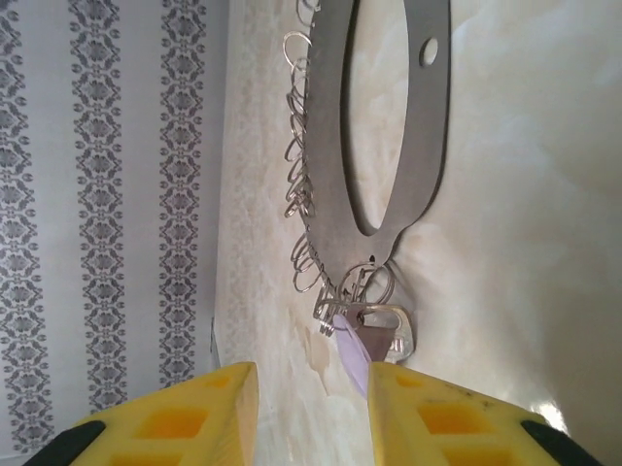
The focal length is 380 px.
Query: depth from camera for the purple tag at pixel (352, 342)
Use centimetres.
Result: It's roughly 13.3 cm from the lens.
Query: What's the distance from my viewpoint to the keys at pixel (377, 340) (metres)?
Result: The camera is 0.129 m from the keys at pixel (377, 340).
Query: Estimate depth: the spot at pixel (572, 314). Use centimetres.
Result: 7.8 cm or so.
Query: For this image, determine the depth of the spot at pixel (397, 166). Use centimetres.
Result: It's about 14.1 cm away.
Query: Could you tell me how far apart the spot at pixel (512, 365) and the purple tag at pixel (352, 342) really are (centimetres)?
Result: Just about 5.5 cm.
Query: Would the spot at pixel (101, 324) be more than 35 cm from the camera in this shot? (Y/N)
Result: Y.
